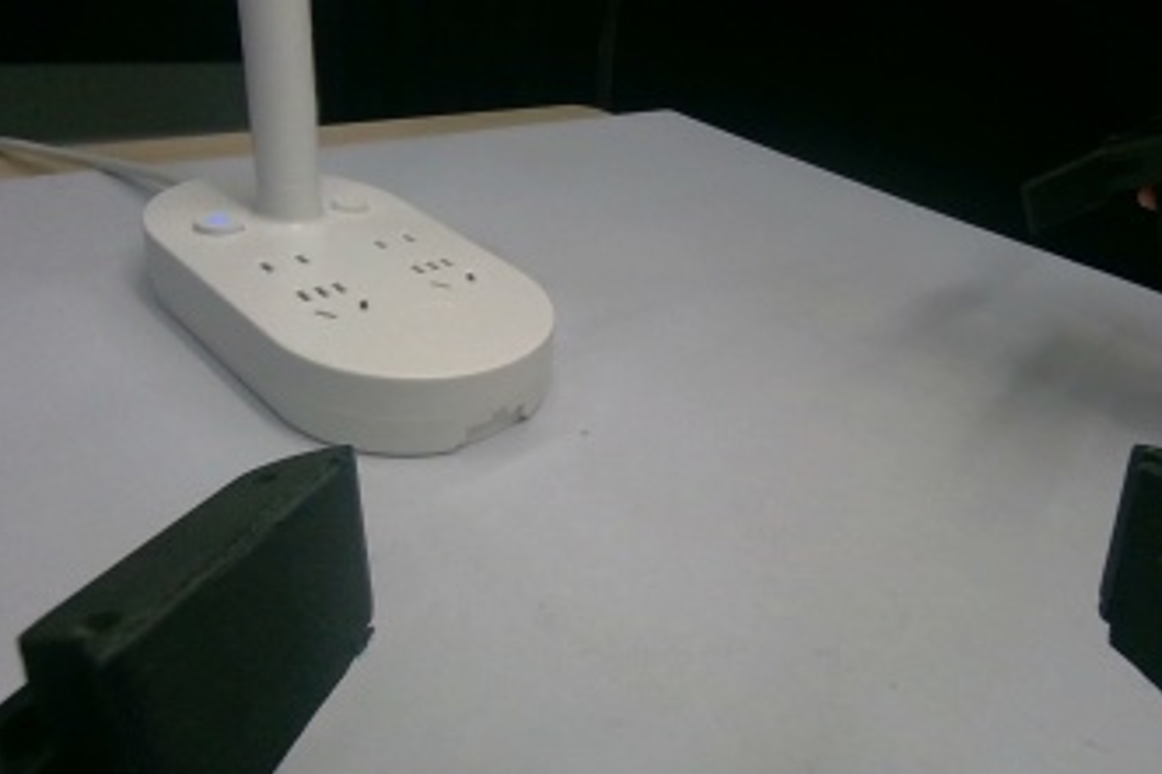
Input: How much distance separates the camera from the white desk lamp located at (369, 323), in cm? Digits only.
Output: 24.3
